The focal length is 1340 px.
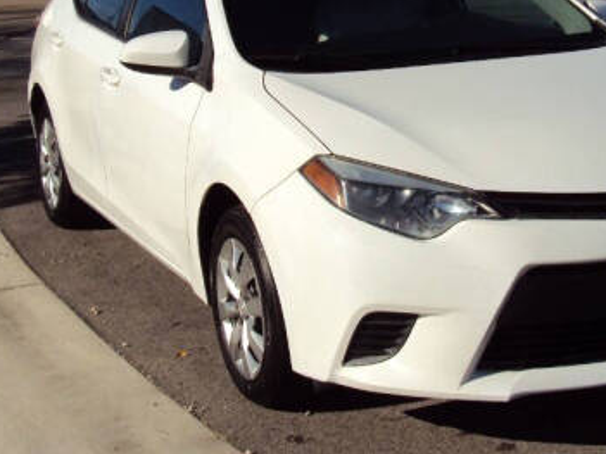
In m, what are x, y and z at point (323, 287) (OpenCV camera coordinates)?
(0.06, 0.18, 4.02)

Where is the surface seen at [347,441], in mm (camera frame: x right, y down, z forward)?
(146, 681, 4355)

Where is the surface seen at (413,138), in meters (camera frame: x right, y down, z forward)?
(0.34, -0.27, 4.12)

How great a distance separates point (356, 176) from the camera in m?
4.03

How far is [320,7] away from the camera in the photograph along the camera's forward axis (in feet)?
17.0

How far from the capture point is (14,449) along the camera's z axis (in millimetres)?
4402

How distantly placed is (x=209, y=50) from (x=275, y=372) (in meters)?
1.27

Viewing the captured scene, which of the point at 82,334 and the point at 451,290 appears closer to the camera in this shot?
the point at 451,290

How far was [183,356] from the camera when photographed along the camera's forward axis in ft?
16.8

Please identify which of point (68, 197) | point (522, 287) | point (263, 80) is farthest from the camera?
point (68, 197)

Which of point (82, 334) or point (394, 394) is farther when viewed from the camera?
point (82, 334)

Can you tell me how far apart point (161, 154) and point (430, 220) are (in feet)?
4.95

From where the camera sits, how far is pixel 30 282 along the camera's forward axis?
240 inches

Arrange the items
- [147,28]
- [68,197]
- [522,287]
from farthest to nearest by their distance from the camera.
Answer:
1. [68,197]
2. [147,28]
3. [522,287]

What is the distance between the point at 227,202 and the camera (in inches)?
181

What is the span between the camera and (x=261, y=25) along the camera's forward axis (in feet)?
16.5

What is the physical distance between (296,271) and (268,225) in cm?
19

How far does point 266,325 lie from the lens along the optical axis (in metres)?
4.31

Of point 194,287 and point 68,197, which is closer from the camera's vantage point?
point 194,287

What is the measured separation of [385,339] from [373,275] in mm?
235

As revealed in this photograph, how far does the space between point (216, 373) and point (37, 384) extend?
2.10 ft

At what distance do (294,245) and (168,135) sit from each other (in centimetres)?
112

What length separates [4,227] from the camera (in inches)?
278
